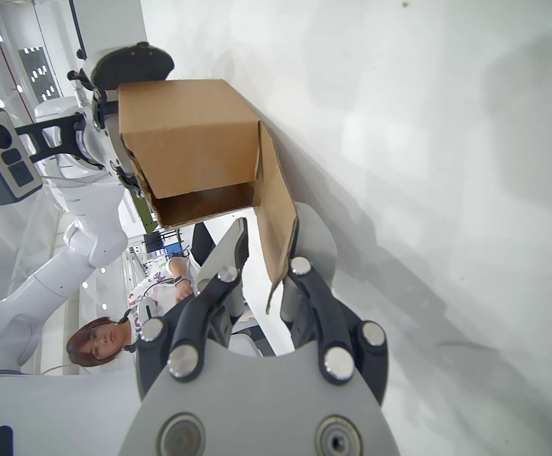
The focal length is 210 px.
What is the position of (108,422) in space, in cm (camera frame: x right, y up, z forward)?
(-27.1, -33.9, 29.4)

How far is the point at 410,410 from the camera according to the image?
3.85 inches

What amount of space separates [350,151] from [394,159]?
0.020m

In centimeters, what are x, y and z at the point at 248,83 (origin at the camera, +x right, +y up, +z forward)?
(-1.7, 9.3, 14.0)

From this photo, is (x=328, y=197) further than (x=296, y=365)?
Yes

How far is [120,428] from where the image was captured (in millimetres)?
296

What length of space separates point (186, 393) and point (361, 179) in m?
0.092

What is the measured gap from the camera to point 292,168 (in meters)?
0.127

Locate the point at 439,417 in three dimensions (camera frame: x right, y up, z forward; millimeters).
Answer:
(77, -92, 82)

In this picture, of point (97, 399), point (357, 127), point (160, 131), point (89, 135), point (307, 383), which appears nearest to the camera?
point (307, 383)

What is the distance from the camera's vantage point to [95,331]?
816 millimetres

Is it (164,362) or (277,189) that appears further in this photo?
(277,189)

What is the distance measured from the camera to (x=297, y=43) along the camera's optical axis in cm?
9.1

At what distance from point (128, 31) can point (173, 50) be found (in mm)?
1314

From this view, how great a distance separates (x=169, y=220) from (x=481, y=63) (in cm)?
16.1

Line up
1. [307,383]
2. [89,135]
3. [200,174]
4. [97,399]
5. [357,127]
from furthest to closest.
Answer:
1. [97,399]
2. [89,135]
3. [200,174]
4. [357,127]
5. [307,383]

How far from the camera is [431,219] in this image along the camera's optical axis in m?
0.065

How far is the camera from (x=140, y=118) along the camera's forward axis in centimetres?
10.6

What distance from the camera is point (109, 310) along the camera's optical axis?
461.9cm

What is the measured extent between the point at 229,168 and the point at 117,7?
158.3 cm

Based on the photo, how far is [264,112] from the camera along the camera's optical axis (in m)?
0.134

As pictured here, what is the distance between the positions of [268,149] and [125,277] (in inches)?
271.25

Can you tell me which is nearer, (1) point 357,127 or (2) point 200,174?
(1) point 357,127
